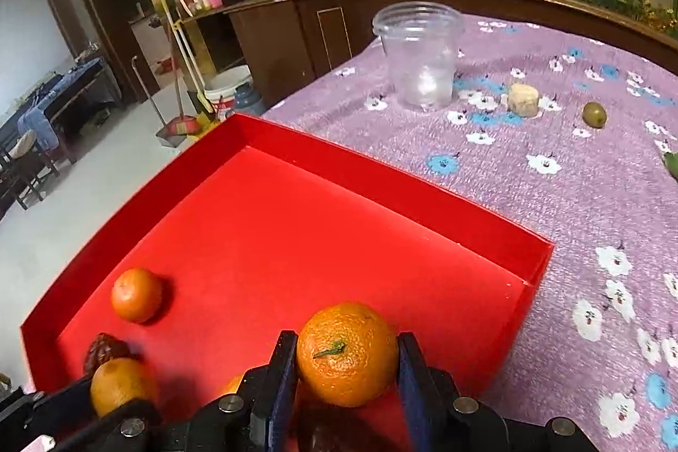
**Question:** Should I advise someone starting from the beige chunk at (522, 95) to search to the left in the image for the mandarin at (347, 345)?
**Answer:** yes

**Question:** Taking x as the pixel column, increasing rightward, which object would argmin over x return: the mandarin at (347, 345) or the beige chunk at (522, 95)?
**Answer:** the mandarin

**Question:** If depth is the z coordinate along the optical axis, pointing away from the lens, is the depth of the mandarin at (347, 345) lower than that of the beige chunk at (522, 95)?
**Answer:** yes

